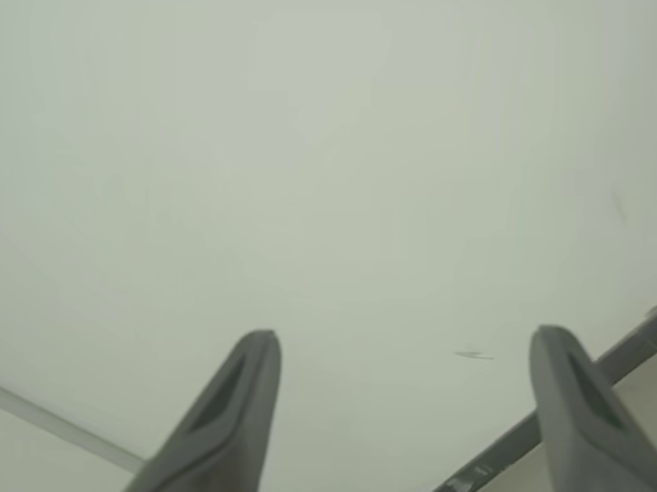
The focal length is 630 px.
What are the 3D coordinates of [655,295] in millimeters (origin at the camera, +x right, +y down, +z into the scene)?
(413, 59, 786)

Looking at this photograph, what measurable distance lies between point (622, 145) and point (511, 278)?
0.643 ft

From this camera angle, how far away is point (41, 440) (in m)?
1.010

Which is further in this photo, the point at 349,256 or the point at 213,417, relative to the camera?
the point at 349,256

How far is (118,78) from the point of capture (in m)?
0.764

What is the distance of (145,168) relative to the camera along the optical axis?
0.812 m

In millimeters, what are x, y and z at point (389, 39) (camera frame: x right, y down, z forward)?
(65, -206, 704)

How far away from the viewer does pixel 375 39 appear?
0.706 m

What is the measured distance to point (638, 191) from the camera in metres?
0.733

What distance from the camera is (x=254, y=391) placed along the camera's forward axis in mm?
99

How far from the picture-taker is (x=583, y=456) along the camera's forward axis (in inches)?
3.49

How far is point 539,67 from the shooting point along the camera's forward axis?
69.2 cm

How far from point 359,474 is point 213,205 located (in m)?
0.488

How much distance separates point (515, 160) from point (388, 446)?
0.475 m

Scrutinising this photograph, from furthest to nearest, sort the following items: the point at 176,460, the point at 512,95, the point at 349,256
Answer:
the point at 349,256
the point at 512,95
the point at 176,460

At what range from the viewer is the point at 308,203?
0.800m

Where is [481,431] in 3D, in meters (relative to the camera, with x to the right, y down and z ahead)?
(0.232, 0.275, 0.920)

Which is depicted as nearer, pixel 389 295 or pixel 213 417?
pixel 213 417

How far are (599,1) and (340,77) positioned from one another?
0.867 ft

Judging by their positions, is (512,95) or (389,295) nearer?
(512,95)

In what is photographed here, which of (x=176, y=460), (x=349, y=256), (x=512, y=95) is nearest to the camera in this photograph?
(x=176, y=460)

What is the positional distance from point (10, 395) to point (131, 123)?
51.7 centimetres

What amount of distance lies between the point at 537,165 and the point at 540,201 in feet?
0.142
